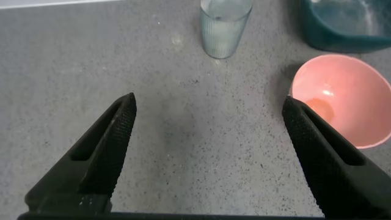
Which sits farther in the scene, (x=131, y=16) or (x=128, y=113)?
(x=131, y=16)

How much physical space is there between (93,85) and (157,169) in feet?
0.685

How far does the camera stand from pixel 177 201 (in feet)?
1.011

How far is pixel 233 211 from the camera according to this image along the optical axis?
11.83 inches

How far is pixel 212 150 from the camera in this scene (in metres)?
0.334

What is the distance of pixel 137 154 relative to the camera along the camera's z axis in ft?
1.102

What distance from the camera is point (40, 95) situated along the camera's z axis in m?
0.383

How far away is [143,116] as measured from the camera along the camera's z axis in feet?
1.183

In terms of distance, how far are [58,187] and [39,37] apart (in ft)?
1.674

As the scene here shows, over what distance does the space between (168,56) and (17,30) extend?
35.7cm

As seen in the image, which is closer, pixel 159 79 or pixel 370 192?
pixel 370 192

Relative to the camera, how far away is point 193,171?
0.323m

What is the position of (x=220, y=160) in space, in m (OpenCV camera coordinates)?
(0.047, 0.085, 0.328)

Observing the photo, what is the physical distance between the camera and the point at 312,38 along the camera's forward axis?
0.372m

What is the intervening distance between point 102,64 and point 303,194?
0.434 meters

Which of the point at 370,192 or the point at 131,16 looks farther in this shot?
the point at 131,16

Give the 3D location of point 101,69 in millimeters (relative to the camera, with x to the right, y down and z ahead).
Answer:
(-184, -81, 400)
